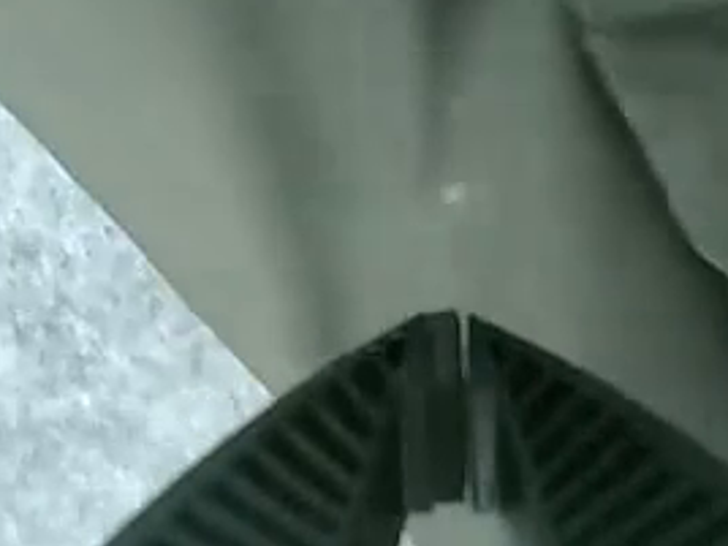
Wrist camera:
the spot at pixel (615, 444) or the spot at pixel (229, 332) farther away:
The spot at pixel (229, 332)
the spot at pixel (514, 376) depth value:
12.2 centimetres
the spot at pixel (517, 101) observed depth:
15.6 centimetres
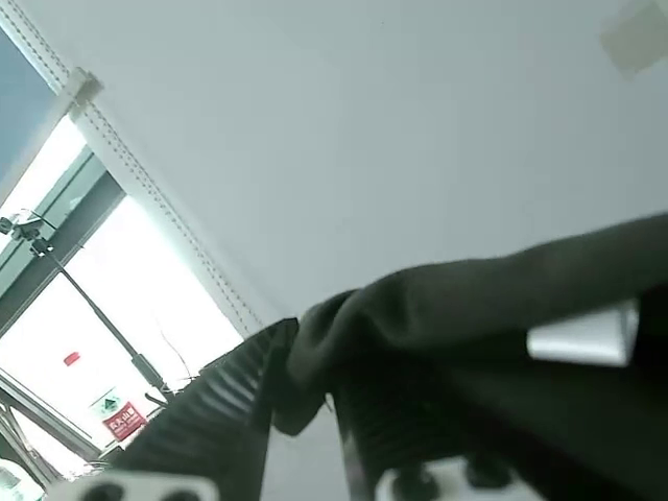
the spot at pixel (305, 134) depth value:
48.1 centimetres
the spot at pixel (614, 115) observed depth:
42.7 centimetres
